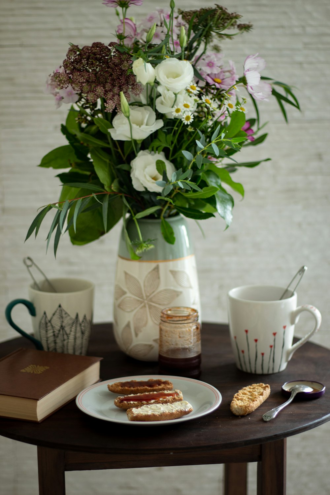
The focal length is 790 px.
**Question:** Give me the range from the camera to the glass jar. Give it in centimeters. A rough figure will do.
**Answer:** 106cm.

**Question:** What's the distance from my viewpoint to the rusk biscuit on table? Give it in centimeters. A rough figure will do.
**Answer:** 100cm.

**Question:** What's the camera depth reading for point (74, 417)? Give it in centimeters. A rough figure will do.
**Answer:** 98cm.

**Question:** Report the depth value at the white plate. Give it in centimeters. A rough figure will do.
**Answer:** 97cm.

